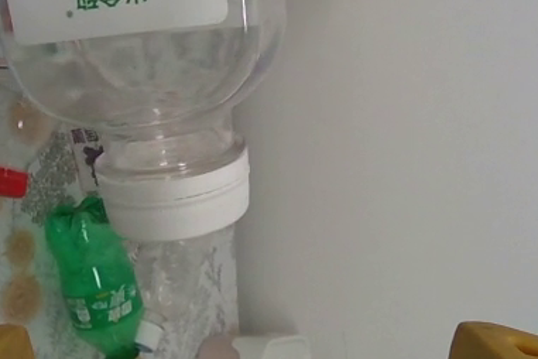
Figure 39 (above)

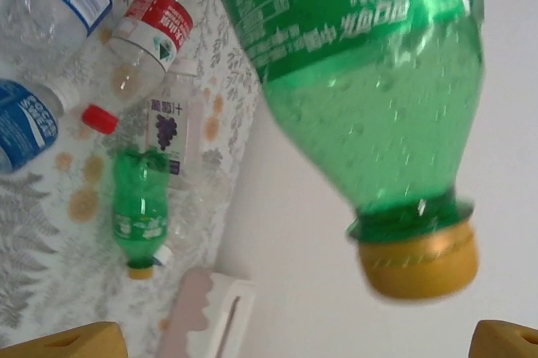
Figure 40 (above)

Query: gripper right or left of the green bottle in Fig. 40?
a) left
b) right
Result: b
